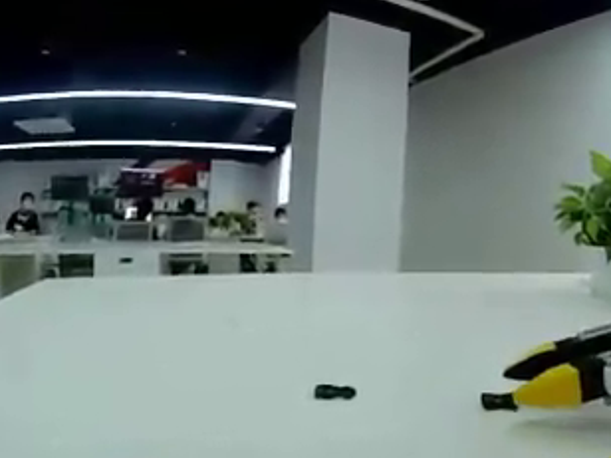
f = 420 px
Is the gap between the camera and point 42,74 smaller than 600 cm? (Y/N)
Y.

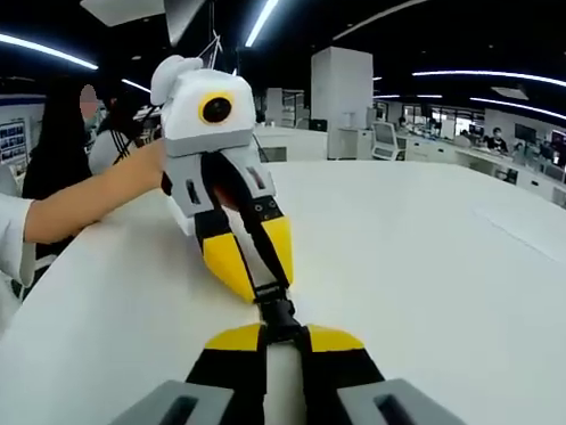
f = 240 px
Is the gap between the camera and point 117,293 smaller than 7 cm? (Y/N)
N.

